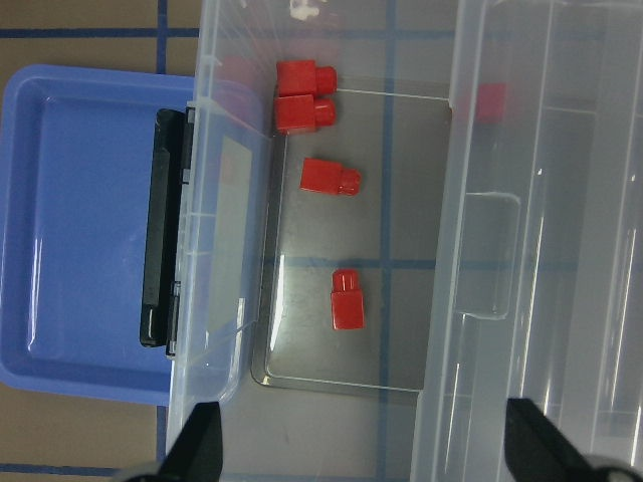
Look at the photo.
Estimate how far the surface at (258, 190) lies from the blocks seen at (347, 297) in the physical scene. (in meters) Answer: 0.136 m
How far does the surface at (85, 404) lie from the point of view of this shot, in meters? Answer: 0.503 m
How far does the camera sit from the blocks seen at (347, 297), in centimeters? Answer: 45.3 cm
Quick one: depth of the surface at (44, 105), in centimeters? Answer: 48.8 cm
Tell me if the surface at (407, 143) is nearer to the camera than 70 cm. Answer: yes
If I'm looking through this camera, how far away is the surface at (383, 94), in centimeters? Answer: 47.8 cm
